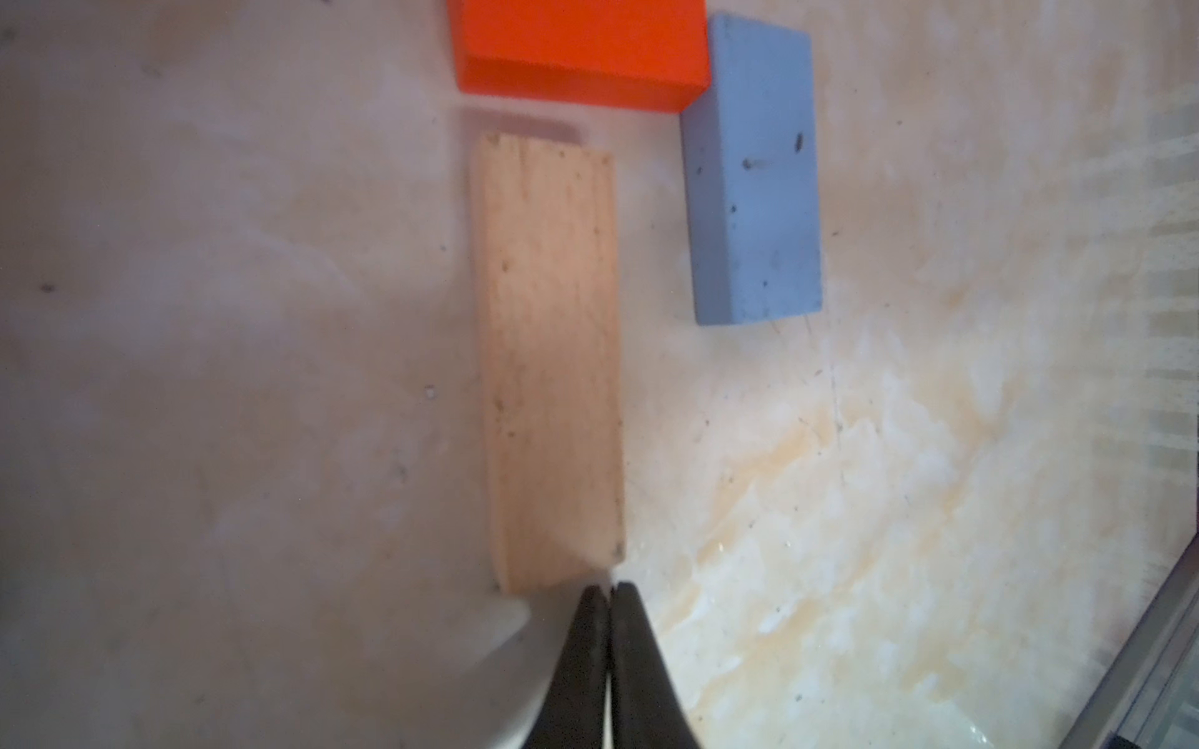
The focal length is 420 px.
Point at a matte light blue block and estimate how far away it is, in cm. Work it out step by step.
Location: (753, 175)
Edge pixels: (684, 170), (816, 164)
Size in pixels = √((816 - 684)² + (170 - 164)²) = 132 px
True size ≈ 3.1 cm
Distance from the camera = focal length · true size / size in pixels = 420 · 3.1 / 132 = 9.9 cm
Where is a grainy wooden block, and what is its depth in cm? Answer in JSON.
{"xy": [551, 362], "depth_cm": 7.6}
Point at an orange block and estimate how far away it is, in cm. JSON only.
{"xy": [578, 52], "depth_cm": 7.5}
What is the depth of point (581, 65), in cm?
7.6
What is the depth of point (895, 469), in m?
0.146
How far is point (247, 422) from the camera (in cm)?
6.8
